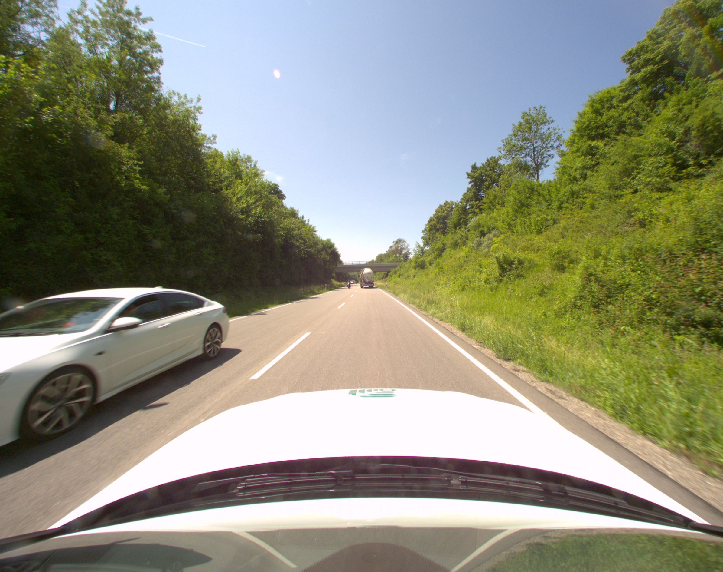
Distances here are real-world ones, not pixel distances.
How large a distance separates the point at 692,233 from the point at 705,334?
10.2ft

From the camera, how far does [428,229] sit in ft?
224

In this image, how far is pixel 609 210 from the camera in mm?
15858

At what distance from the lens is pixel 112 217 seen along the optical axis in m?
11.9

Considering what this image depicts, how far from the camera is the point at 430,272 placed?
137 ft

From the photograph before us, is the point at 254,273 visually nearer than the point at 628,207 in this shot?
No

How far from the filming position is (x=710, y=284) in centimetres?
639

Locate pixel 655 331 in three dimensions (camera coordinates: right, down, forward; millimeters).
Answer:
(6718, 1011, 6564)

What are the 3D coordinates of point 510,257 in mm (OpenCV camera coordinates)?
(8974, -1686, 17338)

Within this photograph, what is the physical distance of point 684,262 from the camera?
7.67 metres

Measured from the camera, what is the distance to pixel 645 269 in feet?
27.1

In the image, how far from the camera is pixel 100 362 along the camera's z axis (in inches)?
148

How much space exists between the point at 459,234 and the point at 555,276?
32203 millimetres

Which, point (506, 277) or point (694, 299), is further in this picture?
point (506, 277)

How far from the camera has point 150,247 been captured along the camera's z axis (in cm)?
1392

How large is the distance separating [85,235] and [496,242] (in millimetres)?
27827

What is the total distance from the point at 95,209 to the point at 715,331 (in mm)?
18226

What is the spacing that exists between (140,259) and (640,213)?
22996 mm

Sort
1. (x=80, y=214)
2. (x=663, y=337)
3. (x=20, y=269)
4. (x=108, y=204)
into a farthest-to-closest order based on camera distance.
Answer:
(x=108, y=204) > (x=80, y=214) > (x=20, y=269) > (x=663, y=337)

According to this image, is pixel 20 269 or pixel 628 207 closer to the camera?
pixel 20 269

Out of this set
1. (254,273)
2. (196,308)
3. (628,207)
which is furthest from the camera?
(254,273)

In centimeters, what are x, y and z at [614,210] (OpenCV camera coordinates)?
(1422, -418, 1598)

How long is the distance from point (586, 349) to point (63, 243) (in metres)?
16.0
